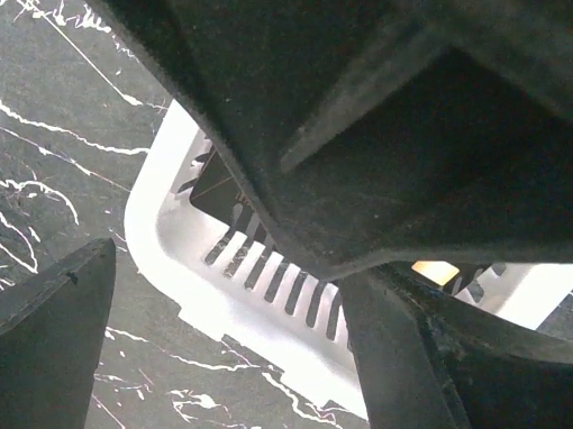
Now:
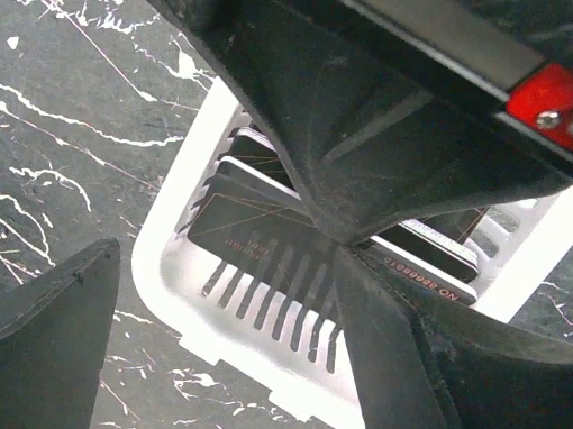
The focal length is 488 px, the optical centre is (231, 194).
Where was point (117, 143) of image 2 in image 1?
[102, 151]
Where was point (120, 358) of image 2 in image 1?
[116, 378]
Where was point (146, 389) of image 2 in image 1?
[144, 410]
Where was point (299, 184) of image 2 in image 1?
moved
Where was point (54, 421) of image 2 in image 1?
on the gripper
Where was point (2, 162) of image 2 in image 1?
out of view
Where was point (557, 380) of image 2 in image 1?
on the gripper
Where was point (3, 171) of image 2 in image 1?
out of view
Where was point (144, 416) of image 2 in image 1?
out of view
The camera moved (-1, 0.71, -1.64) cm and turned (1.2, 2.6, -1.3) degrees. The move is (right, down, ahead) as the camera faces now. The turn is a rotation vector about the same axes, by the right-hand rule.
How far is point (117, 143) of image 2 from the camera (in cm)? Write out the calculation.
In image 1: (102, 151)
Lens distortion: small
Corrected for the turn = (102, 151) rotated by (-1.2, -2.6, 1.3) degrees = (79, 158)
Shift in x = 79 - 117 = -38 px
Pixels from centre = 79 - 231 = -152 px
Depth = (focal length * move right - pixels from centre * move ahead) / shift = (488 * (-1) - (-152) * (-1.64)) / (-38) = (-488 - 249.28) / (-38) = -737.28 / (-38) = 19.4 cm
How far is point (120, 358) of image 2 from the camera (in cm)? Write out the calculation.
In image 1: (116, 378)
Lens distortion: small
Corrected for the turn = (116, 378) rotated by (-1.2, -2.6, 1.3) degrees = (87, 389)
Shift in x = 87 - 120 = -33 px
Pixels from centre = 87 - 231 = -144 px
Depth = (focal length * move right - pixels from centre * move ahead) / shift = (488 * (-1) - (-144) * (-1.64)) / (-33) = (-488 - 236.16) / (-33) = -724.16 / (-33) = 21.9 cm
